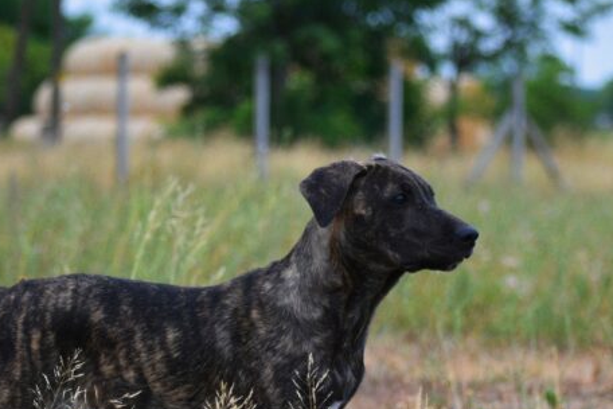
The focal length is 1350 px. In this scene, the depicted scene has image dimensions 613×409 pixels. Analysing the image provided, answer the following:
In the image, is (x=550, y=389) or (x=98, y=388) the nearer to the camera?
(x=98, y=388)

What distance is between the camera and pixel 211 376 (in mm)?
4323

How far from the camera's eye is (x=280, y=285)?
4.32 metres

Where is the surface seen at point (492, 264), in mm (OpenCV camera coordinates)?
(1304, 419, 9386)

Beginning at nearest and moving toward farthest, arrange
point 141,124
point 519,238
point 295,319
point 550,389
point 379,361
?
point 295,319 → point 550,389 → point 379,361 → point 519,238 → point 141,124

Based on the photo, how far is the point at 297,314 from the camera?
424 centimetres

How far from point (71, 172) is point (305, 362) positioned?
33.9ft

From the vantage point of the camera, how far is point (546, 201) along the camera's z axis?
1511cm

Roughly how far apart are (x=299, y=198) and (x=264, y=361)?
264 inches

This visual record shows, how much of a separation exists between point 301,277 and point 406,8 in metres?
24.8

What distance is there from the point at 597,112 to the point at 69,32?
22.1 m

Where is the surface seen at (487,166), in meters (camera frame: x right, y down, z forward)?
(2.97, -0.63, 22.05)

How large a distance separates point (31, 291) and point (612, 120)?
59275mm

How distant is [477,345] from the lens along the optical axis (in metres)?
8.24

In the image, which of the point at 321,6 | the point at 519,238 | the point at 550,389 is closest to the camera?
the point at 550,389

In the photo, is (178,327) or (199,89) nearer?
(178,327)

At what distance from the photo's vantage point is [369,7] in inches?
1101

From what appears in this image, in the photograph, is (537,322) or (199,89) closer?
(537,322)

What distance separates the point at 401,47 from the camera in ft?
94.4

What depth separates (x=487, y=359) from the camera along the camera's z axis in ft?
25.7

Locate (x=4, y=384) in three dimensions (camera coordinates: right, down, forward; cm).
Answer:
(-95, 57, 436)

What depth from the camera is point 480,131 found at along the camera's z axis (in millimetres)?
39467

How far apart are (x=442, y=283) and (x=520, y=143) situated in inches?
493
